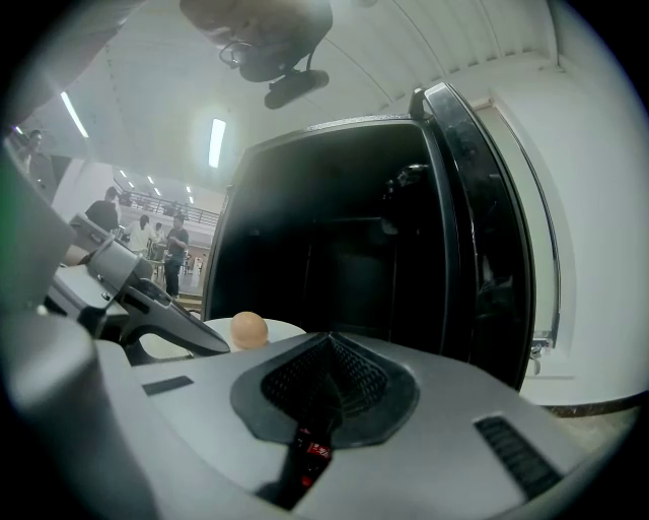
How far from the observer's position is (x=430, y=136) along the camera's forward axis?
0.495 ft

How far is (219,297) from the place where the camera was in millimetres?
221

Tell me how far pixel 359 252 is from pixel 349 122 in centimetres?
33.0

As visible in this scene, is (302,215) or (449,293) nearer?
(449,293)

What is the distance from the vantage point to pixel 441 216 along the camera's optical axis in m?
0.135

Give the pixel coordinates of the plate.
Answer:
(274, 330)

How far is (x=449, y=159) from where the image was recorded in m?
0.131

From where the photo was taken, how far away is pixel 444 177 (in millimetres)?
137

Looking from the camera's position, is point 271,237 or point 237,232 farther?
point 271,237

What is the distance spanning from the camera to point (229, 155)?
2243 millimetres

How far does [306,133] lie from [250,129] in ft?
8.450

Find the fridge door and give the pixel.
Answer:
(477, 234)

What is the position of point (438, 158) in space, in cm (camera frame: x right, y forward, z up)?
(13.4, 14.3, 12.0)

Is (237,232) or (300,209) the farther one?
(300,209)

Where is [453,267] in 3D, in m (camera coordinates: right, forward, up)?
(0.117, 0.120, -0.009)

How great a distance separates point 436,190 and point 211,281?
33.9 centimetres

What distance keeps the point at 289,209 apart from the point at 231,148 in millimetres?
2935

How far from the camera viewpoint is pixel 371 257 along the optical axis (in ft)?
1.434

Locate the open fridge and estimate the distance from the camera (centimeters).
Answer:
(345,244), 47.1 centimeters

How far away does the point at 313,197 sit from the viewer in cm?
37.1
